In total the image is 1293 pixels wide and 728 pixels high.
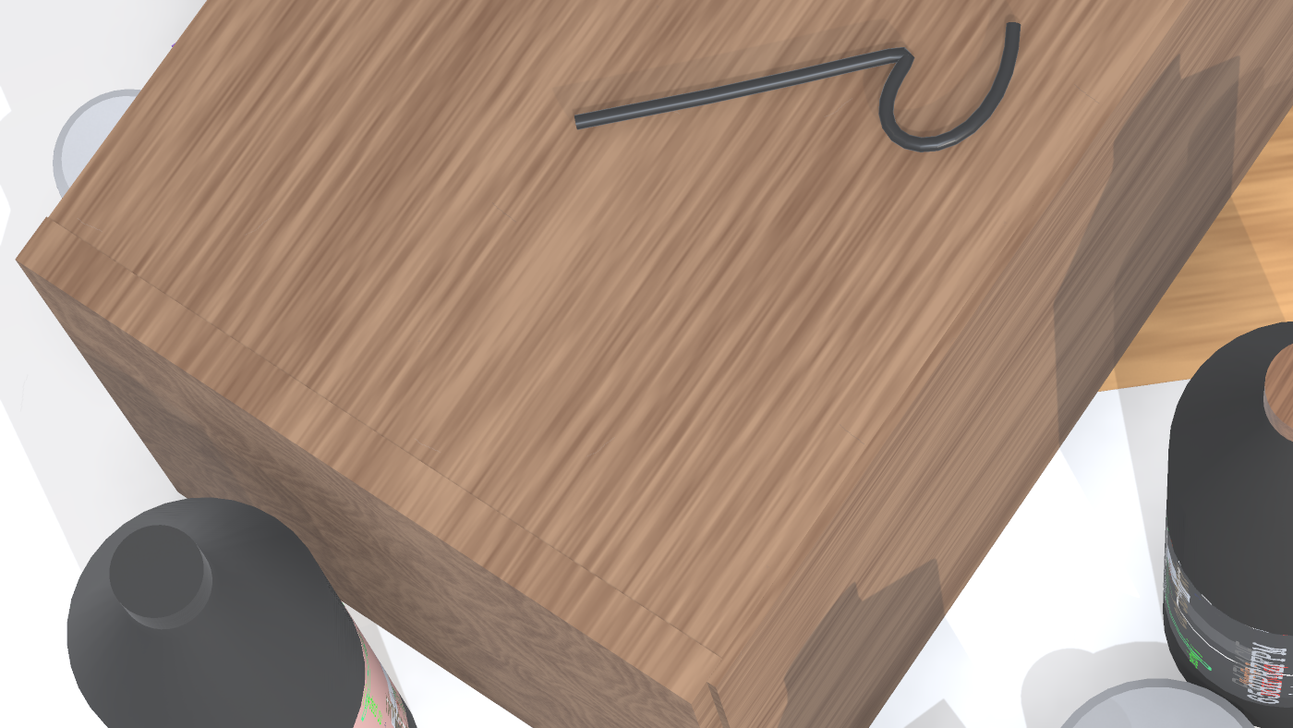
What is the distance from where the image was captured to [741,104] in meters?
1.66

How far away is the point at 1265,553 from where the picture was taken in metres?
1.67

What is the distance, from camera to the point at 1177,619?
183.6cm

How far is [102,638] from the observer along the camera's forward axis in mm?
1671

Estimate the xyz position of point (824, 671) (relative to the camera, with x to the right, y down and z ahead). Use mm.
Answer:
(60, 104, 1760)

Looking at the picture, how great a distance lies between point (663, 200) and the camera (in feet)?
5.42

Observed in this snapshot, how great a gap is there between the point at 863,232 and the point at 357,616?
1.204ft

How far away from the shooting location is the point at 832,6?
5.468 feet

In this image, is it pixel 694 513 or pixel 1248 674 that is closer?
pixel 694 513

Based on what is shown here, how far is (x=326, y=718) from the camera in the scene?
1725 mm

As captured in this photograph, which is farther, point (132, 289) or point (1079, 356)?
point (1079, 356)

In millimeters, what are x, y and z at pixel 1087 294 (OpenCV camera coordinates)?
(153, -24, 1797)

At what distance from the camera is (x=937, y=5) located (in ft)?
5.46

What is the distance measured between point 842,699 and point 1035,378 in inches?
5.24

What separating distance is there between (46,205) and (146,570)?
395 millimetres

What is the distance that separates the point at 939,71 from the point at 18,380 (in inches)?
18.48
